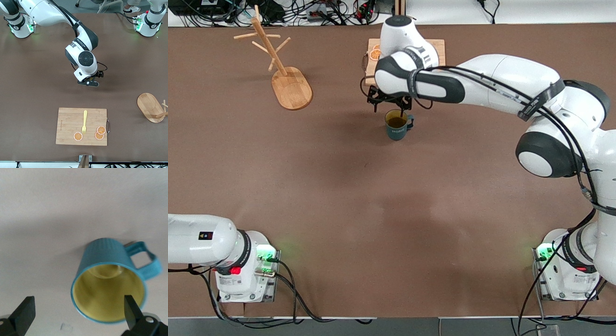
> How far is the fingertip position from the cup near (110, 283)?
About 0.094 metres.
